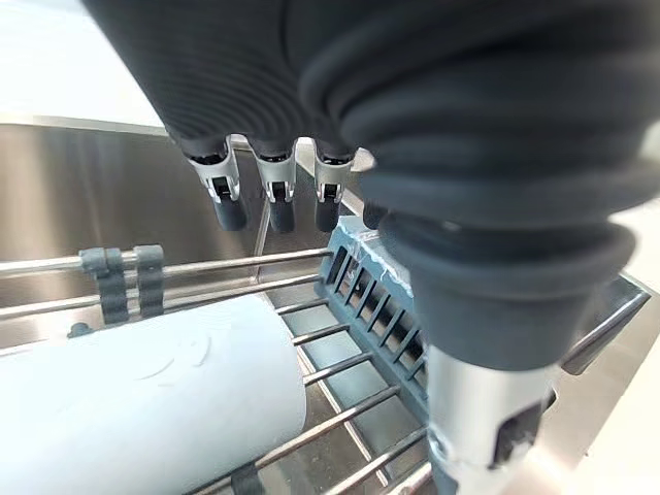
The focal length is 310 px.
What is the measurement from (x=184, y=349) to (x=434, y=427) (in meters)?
0.107

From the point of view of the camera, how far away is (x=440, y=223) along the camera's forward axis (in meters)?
0.065

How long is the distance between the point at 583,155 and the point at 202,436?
0.148m

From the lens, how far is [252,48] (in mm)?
65

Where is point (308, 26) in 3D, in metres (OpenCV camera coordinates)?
(-0.005, -0.041, 0.056)

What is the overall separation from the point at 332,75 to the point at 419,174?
2.6cm

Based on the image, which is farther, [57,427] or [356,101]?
[57,427]

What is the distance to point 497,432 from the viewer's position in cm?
7.2

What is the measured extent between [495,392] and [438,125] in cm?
5.6

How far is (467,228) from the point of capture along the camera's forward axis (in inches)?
2.42

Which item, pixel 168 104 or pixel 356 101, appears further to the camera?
pixel 168 104

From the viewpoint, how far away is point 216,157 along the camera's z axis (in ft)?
0.411

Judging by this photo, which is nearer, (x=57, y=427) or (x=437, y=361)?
(x=437, y=361)

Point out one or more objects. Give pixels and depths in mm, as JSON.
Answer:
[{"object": "pale cylindrical cup", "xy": [144, 403], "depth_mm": 119}]

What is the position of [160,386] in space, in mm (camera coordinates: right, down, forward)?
(-70, 51, 124)

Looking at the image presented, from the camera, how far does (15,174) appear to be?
260mm

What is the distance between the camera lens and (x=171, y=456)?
119 mm

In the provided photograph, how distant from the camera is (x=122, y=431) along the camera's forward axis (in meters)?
0.113
